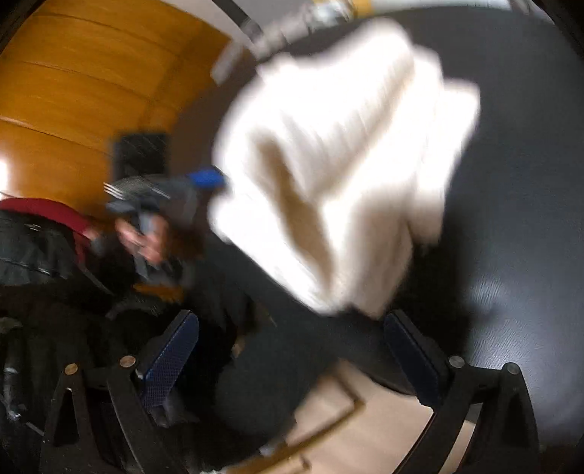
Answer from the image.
What's the as-the-crow-flies distance from the spot at pixel (455,321) to the spot at pixel (225,110)?
1. 1082 millimeters 2. 424 millimeters 3. 266 millimeters 4. 677 millimeters
-> 4. 677 millimeters
What's the as-the-crow-flies distance from the spot at pixel (291,59) to the spot at pixel (443,193)?
1. 239 millimeters 2. 451 millimeters 3. 126 millimeters 4. 852 millimeters
-> 2. 451 millimeters
What's the as-the-crow-flies distance from the spot at pixel (191,111) to the spot at pixel (414,125)?
1. 1010 millimeters 2. 564 millimeters
-> 1. 1010 millimeters
What's the distance from my viewpoint to the spot at pixel (225,110)?
1. 793 millimeters 2. 1563 millimeters 3. 564 millimeters 4. 1113 millimeters
-> 3. 564 millimeters
Can you tell me which is farther away, the spot at pixel (443,193) or the spot at pixel (291,59)?
1. the spot at pixel (443,193) 2. the spot at pixel (291,59)
-> 2. the spot at pixel (291,59)
If I'm looking through this camera, how far away is the spot at pixel (414,125)?
1. 45 millimeters 2. 171 millimeters 3. 335 millimeters 4. 87 millimeters
-> 2. 171 millimeters
Where along the depth axis is the spot at pixel (455,321), counting from the camera?
1. 141 millimeters 2. 510 millimeters 3. 268 millimeters 4. 74 millimeters
-> 1. 141 millimeters
Find which of the spot at pixel (191,111) and the spot at pixel (189,99) lies farther from the camera.
1. the spot at pixel (189,99) 2. the spot at pixel (191,111)
-> 1. the spot at pixel (189,99)
